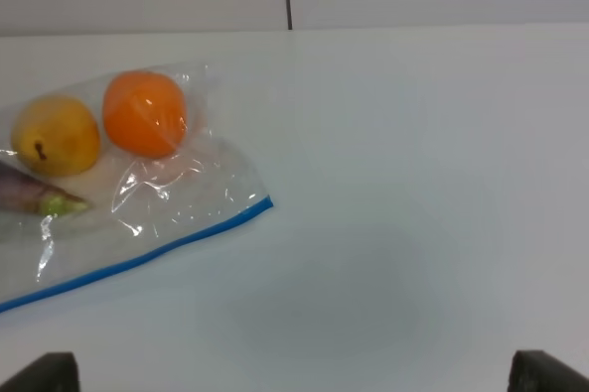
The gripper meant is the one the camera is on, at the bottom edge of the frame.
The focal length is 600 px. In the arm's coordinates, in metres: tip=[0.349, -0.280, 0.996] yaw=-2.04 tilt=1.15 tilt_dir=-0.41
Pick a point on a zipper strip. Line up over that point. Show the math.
Zipper strip: pixel (123, 266)
Where the gripper would land: below the image
Offset right in the image ≈ -0.137 m
Offset up in the image ≈ 0.246 m
Image right, in the arm's axes = (cos(yaw), sin(yaw)) = (cos(-2.04), sin(-2.04)) = (-0.452, -0.892)
Image up, in the arm's axes = (-sin(yaw), cos(yaw)) = (0.892, -0.452)
Move = offset right × image right + offset up × image up = -0.137 × (-0.452, -0.892) + 0.246 × (0.892, -0.452) = (0.281, 0.011) m
Goal = tip + move = (0.349, -0.280) + (0.281, 0.011) = (0.630, -0.269) m
Distance to move = √(0.281² + 0.011²) = 0.281 m
Lined up already (within 0.02 m)? 0.281 ≥ 0.02, so no
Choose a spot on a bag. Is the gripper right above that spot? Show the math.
Bag: pixel (167, 194)
Where the gripper would land: below the image
Offset right in the image ≈ -0.110 m
Offset up in the image ≈ 0.320 m
Image right, in the arm's axes = (cos(yaw), sin(yaw)) = (cos(-2.04), sin(-2.04)) = (-0.452, -0.892)
Image up, in the arm's axes = (-sin(yaw), cos(yaw)) = (0.892, -0.452)
Move = offset right × image right + offset up × image up = -0.110 × (-0.452, -0.892) + 0.320 × (0.892, -0.452) = (0.335, -0.047) m
Goal = tip + move = (0.349, -0.280) + (0.335, -0.047) = (0.684, -0.327) m
Distance to move = √(0.335² + (-0.047)²) = 0.338 m
Lined up (within 0.02 m)? 0.338 ≥ 0.02, so no
